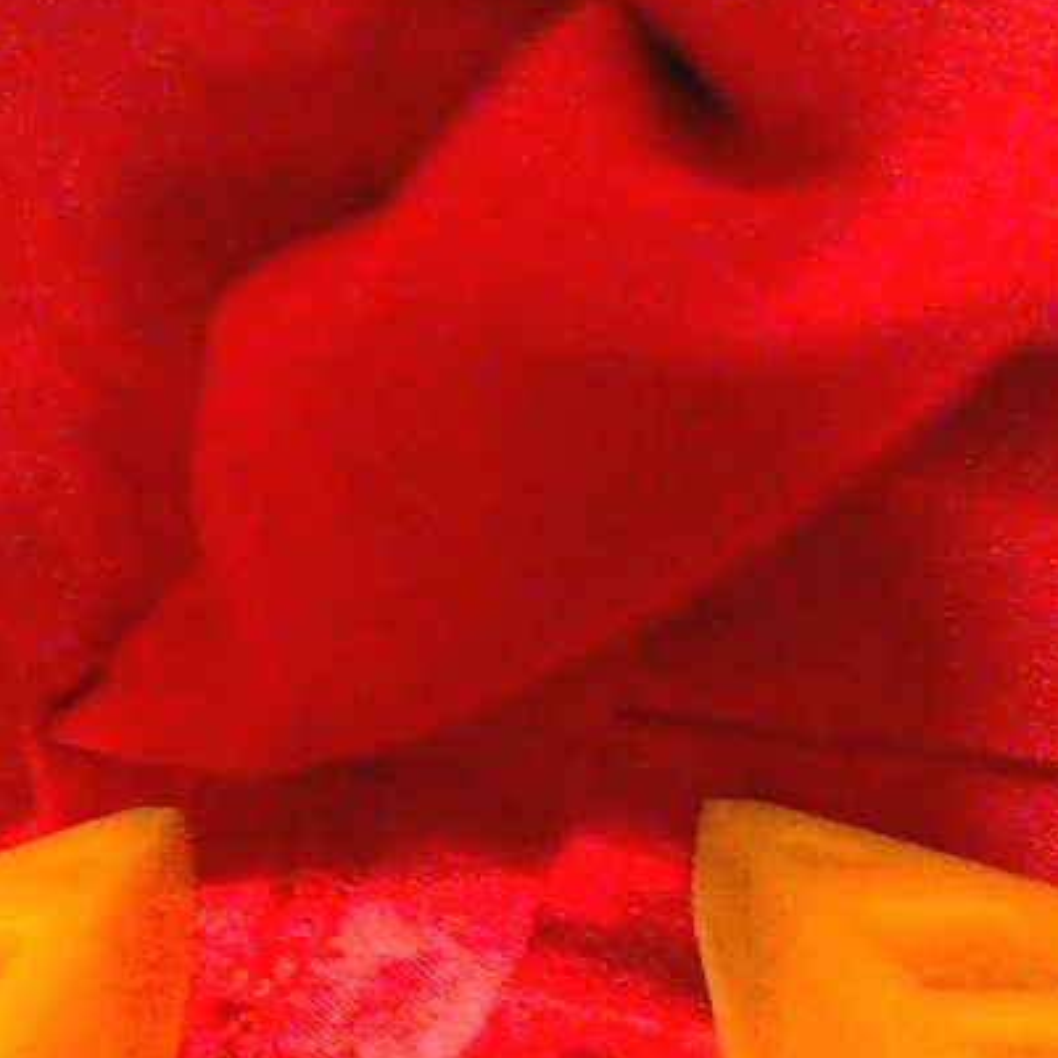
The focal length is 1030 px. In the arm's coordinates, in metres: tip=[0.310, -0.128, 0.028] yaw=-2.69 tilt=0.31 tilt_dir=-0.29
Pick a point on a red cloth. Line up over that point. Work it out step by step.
Red cloth: pixel (887, 399)
Spot straight below the gripper: (457, 818)
Offset right in the picture ≈ 0.033 m
Offset up in the picture ≈ 0.043 m
Picture right, in the arm's axes = (cos(yaw), sin(yaw)) = (cos(-2.69), sin(-2.69)) = (-0.900, -0.436)
Picture up, in the arm's axes = (-sin(yaw), cos(yaw)) = (0.436, -0.900)
Move = offset right · picture right + offset up · picture up = 0.033 · (-0.900, -0.436) + 0.043 · (0.436, -0.900) = (-0.011, -0.053) m
New position = tip + move = (0.310, -0.128) + (-0.011, -0.053) = (0.299, -0.181) m
Distance to move = √((-0.011)² + (-0.053)²) = 0.054 m
Already lined up (within 0.02 m)? 0.054 ≥ 0.02, so no
